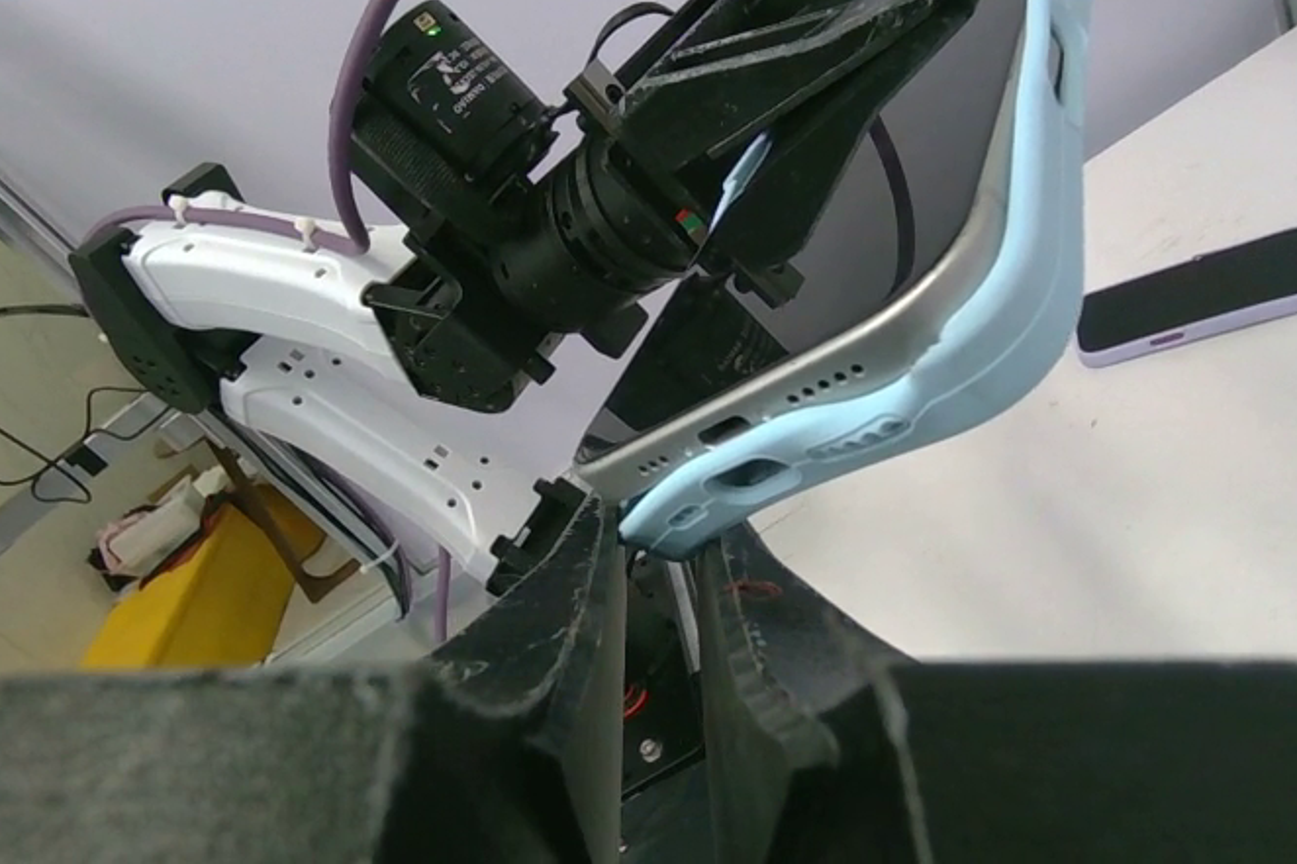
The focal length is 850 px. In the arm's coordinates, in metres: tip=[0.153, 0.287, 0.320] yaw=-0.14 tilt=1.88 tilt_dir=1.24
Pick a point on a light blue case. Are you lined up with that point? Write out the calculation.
Light blue case: pixel (998, 349)
Where the gripper would land if it went straight down: below the picture
Gap right in the picture ≈ 0.057 m
Gap up in the picture ≈ -0.046 m (measured parallel to the ground, though from here the point appears above the landing spot)
Picture right, in the arm's axes = (cos(yaw), sin(yaw)) = (cos(-0.14), sin(-0.14)) = (0.990, -0.140)
Picture up, in the arm's axes = (-sin(yaw), cos(yaw)) = (0.140, 0.990)
Move = gap right × picture right + gap up × picture up = 0.057 × (0.990, -0.140) + (-0.046) × (0.140, 0.990) = (0.050, -0.054) m
Goal = tip + move = (0.153, 0.287) + (0.050, -0.054) = (0.203, 0.233) m
Length of the move = √(0.050² + (-0.054)²) = 0.074 m
Lined up (within 0.02 m)? 0.074 ≥ 0.02, so no
